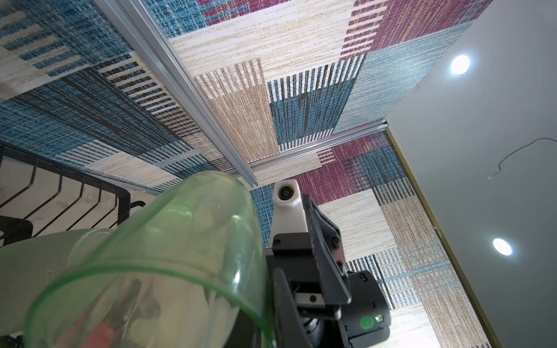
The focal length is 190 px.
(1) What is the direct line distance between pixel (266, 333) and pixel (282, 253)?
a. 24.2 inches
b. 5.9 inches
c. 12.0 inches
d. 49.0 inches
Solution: b. 5.9 inches
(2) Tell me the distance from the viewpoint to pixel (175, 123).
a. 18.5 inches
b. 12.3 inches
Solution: a. 18.5 inches
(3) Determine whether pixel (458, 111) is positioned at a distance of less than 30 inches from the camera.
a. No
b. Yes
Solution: a. No
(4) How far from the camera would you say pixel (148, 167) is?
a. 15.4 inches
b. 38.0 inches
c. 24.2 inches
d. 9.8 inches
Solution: c. 24.2 inches
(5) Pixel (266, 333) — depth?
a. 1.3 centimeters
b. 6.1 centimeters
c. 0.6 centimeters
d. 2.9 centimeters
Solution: b. 6.1 centimeters
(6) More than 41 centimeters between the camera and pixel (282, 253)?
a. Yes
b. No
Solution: b. No
